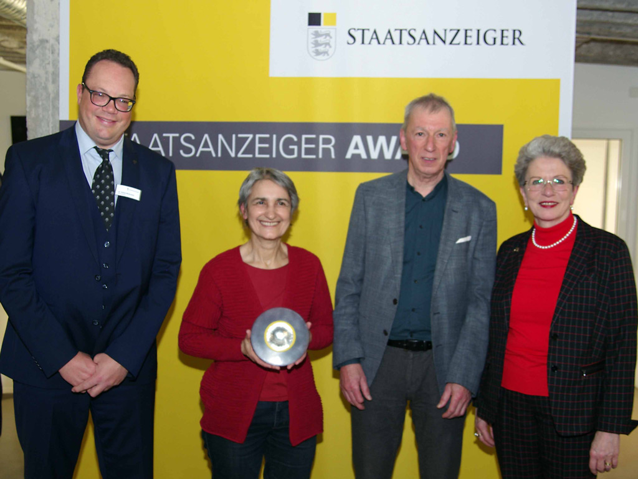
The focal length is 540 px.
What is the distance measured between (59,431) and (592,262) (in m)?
2.09

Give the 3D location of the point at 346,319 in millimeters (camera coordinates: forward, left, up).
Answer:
(2311, -116, -341)

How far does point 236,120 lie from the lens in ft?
10.5

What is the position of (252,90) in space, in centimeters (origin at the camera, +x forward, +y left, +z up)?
(319, 39, 88)

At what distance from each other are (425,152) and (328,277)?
1200mm

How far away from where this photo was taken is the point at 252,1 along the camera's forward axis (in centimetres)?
315

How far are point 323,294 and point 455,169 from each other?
4.29 ft

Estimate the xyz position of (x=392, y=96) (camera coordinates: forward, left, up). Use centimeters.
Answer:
(314, -43, 83)

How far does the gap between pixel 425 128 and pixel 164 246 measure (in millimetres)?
1190

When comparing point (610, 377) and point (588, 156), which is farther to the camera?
point (588, 156)

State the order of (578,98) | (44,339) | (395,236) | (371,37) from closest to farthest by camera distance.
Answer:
1. (44,339)
2. (395,236)
3. (371,37)
4. (578,98)

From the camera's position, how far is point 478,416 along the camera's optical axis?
232 centimetres

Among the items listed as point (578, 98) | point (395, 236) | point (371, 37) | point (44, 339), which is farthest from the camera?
point (578, 98)

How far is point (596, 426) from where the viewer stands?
6.50 ft

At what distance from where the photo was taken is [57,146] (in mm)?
2064

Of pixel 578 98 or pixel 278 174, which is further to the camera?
pixel 578 98

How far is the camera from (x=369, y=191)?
2.36 metres

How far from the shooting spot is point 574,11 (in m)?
3.01

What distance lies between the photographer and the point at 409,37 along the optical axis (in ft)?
10.2

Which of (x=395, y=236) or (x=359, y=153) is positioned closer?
(x=395, y=236)

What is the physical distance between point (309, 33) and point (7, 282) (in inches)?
82.8

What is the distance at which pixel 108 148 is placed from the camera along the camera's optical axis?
7.05 feet

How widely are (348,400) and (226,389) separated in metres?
0.54
